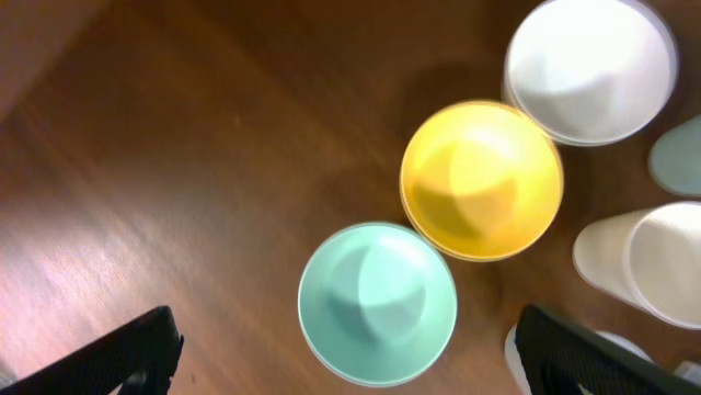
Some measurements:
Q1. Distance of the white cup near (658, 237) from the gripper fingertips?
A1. 0.264 metres

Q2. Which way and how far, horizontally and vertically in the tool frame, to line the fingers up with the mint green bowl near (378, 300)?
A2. 0.023 metres to the right, 0.147 metres down

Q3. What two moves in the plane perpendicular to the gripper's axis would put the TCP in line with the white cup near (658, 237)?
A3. 0.216 metres to the right, 0.061 metres down

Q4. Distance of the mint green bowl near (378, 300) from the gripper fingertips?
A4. 0.229 metres

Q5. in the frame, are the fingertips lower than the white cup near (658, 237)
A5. yes

